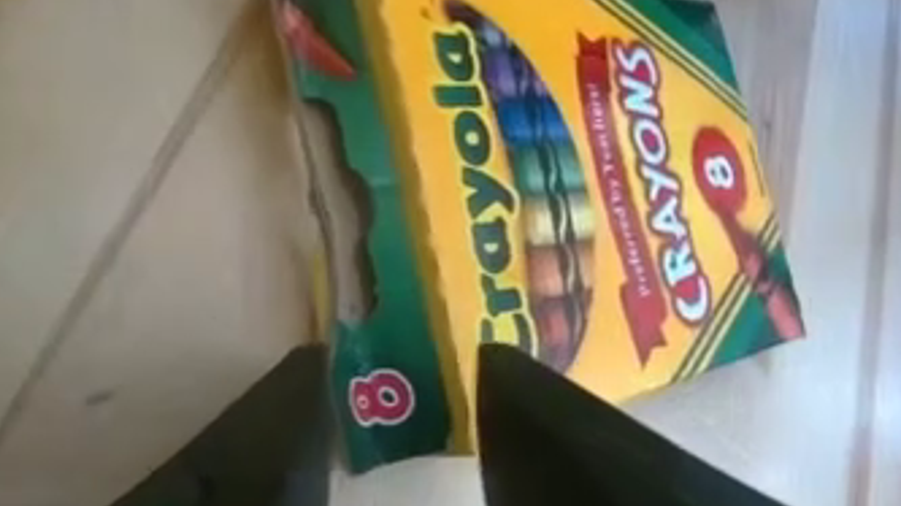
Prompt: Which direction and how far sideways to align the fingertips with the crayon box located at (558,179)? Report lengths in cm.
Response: 2.6 cm to the right

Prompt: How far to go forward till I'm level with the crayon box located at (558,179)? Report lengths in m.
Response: 0.039 m

